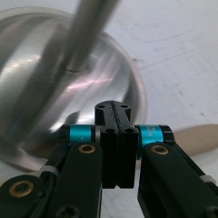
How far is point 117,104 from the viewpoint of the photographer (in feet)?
0.337

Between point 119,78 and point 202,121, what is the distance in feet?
0.322

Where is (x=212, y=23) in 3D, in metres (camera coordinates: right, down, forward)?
(0.164, -0.138, 0.329)

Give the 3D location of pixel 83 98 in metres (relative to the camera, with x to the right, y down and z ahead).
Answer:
(-0.020, -0.008, 0.147)

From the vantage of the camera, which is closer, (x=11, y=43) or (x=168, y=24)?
(x=11, y=43)

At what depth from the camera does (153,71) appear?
0.208 metres

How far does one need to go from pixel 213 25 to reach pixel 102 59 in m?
0.244

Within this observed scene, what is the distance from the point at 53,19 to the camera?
0.170 m

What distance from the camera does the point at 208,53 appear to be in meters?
0.276

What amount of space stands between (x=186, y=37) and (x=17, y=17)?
0.212m

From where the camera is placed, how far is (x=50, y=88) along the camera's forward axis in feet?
0.446

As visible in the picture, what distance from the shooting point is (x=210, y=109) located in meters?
0.223

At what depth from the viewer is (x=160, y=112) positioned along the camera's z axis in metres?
0.185

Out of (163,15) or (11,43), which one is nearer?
(11,43)

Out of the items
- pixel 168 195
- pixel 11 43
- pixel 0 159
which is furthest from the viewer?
pixel 11 43

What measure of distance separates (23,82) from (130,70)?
0.101 m

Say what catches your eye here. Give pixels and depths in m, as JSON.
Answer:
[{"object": "spoon handle", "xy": [203, 134], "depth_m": 0.187}]

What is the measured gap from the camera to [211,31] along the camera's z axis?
313 millimetres
